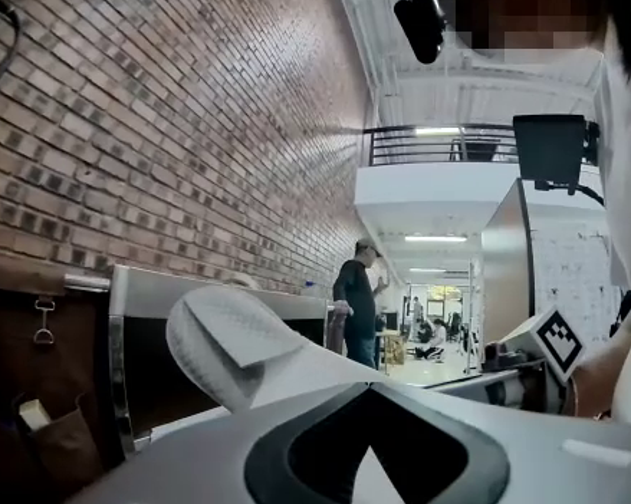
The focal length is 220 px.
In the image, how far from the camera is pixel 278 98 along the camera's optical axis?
137.7 centimetres

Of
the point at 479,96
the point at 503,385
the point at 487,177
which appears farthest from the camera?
the point at 479,96

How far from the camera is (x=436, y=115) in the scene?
3850 mm

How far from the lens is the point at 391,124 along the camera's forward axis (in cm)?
429.1

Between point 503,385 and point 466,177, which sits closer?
point 503,385

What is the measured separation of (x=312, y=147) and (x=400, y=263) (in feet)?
11.387

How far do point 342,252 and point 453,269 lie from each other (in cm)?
310.3

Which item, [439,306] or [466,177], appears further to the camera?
[439,306]

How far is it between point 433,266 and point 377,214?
218.3cm

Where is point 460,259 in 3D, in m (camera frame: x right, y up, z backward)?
(3.015, -0.094, -3.888)

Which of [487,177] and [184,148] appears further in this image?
[487,177]

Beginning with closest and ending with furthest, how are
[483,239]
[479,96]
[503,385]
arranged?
[503,385], [483,239], [479,96]

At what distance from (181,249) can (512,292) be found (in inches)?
65.28

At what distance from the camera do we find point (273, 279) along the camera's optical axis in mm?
1394

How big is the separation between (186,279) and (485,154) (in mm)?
3587

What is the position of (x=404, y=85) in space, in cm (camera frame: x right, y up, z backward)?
(156.7, 336.1, -354.2)

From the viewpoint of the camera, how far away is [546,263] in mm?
1174

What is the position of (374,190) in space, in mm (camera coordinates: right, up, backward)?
(762, 841, -2794)

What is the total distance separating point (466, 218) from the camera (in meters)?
2.687

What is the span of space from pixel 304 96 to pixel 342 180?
3.406 ft

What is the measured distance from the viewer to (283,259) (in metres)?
1.498

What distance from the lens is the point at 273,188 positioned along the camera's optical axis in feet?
4.609

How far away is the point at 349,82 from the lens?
104.75 inches
